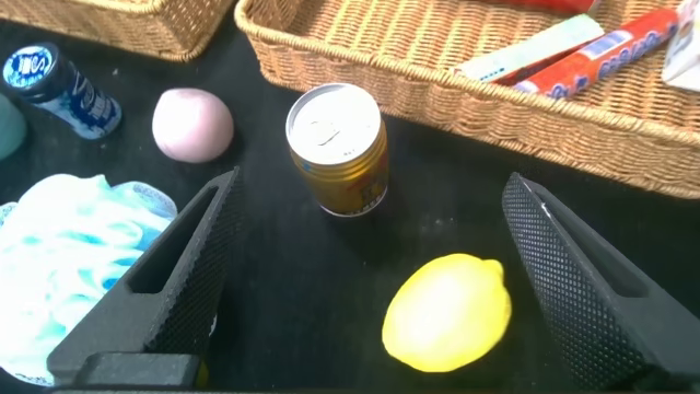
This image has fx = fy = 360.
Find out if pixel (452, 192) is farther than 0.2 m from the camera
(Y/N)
Y
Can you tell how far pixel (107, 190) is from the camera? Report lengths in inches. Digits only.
9.1
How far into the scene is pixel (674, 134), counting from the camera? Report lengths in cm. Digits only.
21.1
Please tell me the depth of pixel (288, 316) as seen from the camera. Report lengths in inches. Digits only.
10.6
